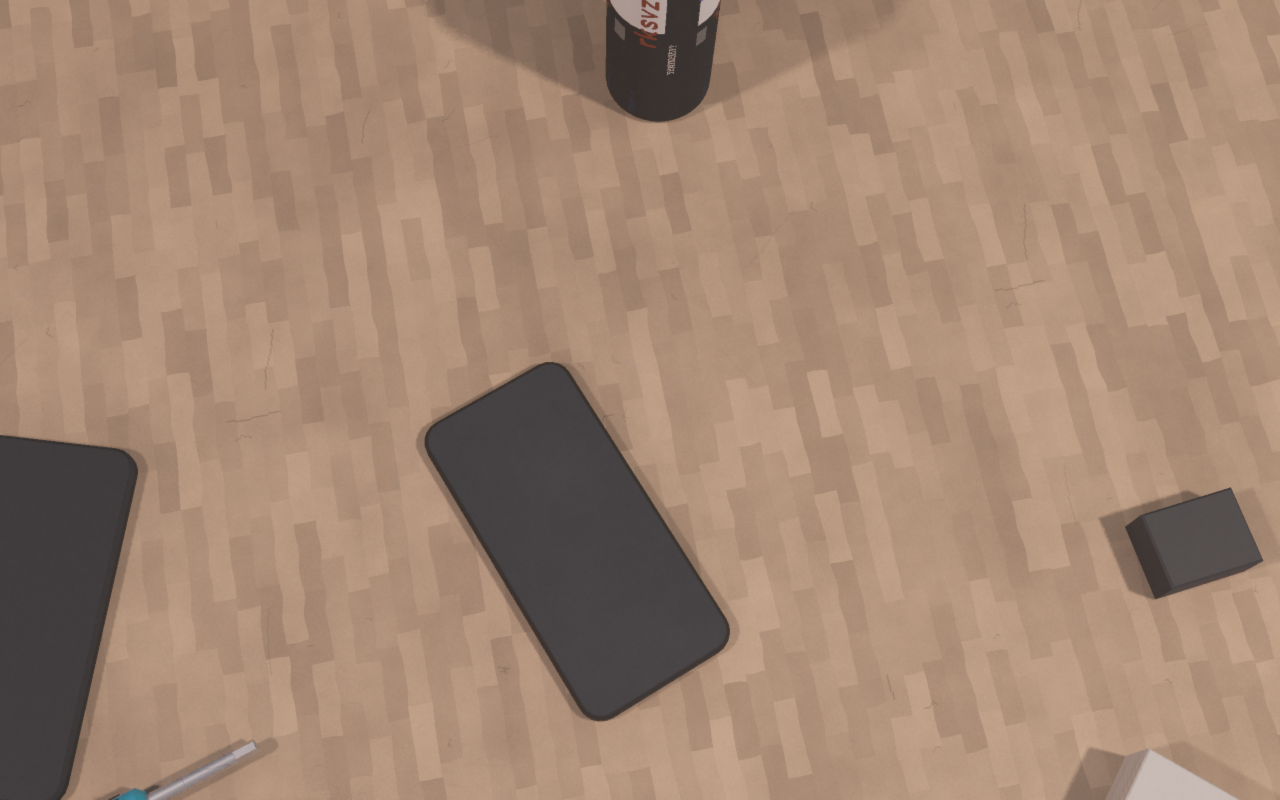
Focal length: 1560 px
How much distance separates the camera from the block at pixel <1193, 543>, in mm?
Approximately 700 millimetres
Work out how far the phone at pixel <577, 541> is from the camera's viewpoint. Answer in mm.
Approximately 709 millimetres
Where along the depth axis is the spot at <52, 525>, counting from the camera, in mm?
Approximately 705 millimetres
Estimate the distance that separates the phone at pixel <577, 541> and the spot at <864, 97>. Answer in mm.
Approximately 274 millimetres
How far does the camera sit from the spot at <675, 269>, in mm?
Approximately 762 millimetres
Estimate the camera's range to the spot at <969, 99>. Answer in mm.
Approximately 796 millimetres
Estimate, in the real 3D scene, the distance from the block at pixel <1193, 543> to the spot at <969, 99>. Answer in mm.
Approximately 251 millimetres
